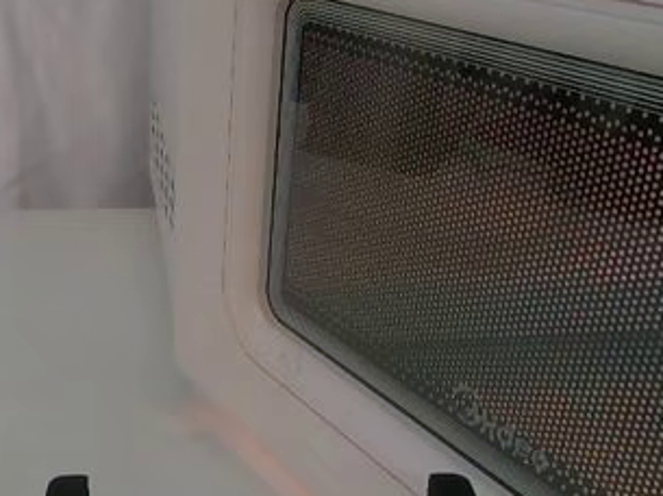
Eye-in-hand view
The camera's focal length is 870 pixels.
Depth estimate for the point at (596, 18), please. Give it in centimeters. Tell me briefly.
Looks like 20.0 cm.
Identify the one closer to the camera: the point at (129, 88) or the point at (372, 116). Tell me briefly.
The point at (372, 116), it seems.
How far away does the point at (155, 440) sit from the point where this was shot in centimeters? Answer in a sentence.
The camera is 37.2 cm from the point at (155, 440).
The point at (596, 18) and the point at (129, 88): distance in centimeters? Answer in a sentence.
That's roughly 50.3 cm.
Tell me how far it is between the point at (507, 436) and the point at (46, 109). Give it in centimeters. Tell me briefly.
Straight line: 49.3 cm.
